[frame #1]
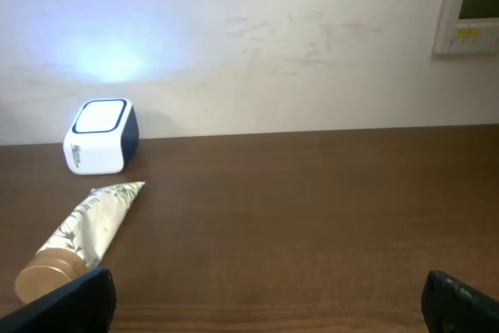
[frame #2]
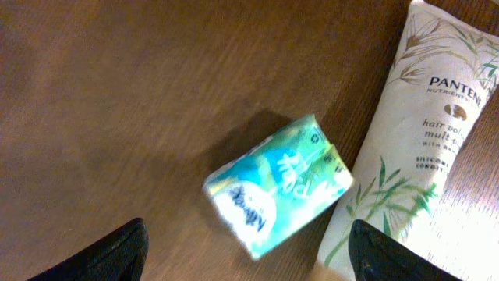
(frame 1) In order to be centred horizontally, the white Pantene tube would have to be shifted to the right.
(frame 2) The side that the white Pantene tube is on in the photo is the right.
